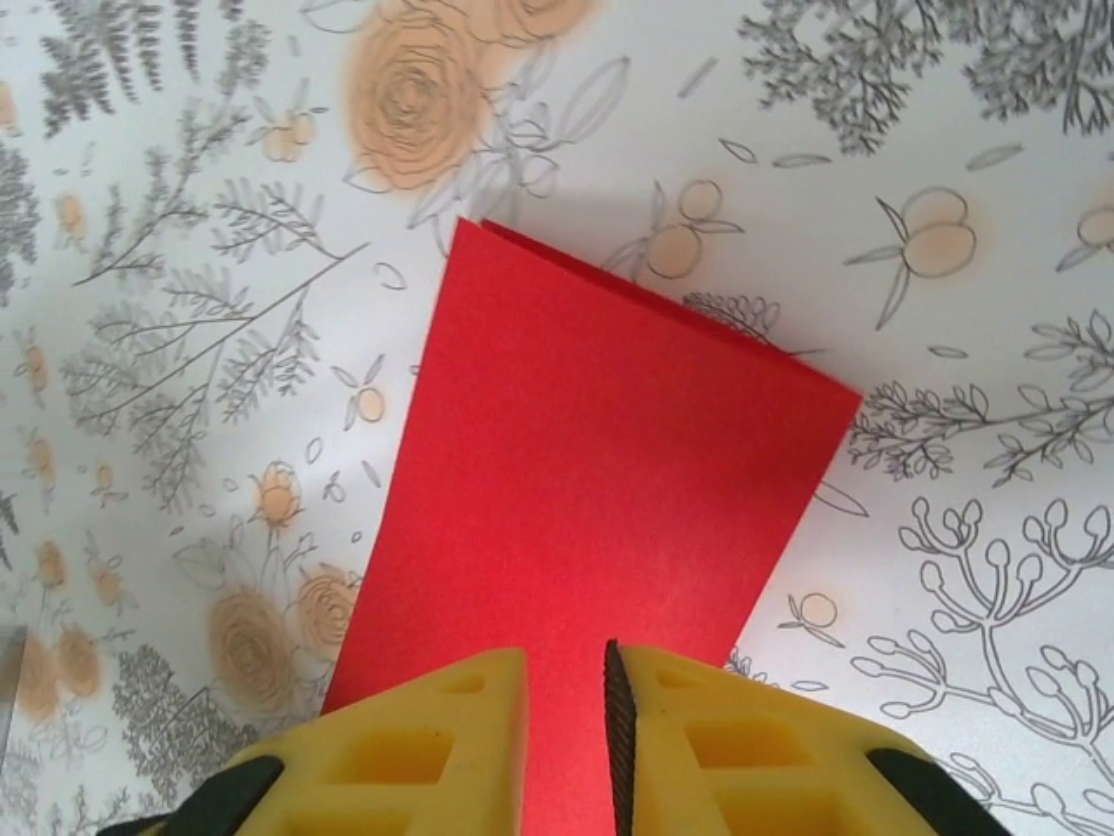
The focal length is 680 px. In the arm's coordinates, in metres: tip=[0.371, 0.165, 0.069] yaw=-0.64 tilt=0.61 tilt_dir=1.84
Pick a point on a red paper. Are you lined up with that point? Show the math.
Red paper: at (613, 460)
Spot straight below the gripper: (694, 570)
Error right in the image ≈ -0.018 m
Error up in the image ≈ 0.022 m
Image right, in the arm's axes = (cos(yaw), sin(yaw)) = (cos(-0.64), sin(-0.64)) = (0.802, -0.597)
Image up, in the arm's axes = (-sin(yaw), cos(yaw)) = (0.597, 0.802)
Move = error right * image right + error up * image up = -0.018 * (0.802, -0.597) + 0.022 * (0.597, 0.802) = (-0.001, 0.028) m
Target = tip + move = (0.371, 0.165) + (-0.001, 0.028) = (0.370, 0.193) m
Length of the move = sqrt((-0.001)^2 + 0.028^2) = 0.028 m
Lined up (within 0.02 m)? 0.028 >= 0.02, so no
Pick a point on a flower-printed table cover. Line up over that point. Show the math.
Flower-printed table cover: at (872, 183)
Spot straight below the gripper: (694, 570)
Error right in the image ≈ 0.032 m
Error up in the image ≈ 0.074 m
Image right, in the arm's axes = (cos(yaw), sin(yaw)) = (cos(-0.64), sin(-0.64)) = (0.802, -0.597)
Image up, in the arm's axes = (-sin(yaw), cos(yaw)) = (0.597, 0.802)
Move = error right * image right + error up * image up = 0.032 * (0.802, -0.597) + 0.074 * (0.597, 0.802) = (0.070, 0.040) m
Target = tip + move = (0.371, 0.165) + (0.070, 0.040) = (0.441, 0.205) m
Length of the move = sqrt(0.070^2 + 0.040^2) = 0.081 m
Lined up to begin with (within 0.02 m)? 0.081 >= 0.02, so no
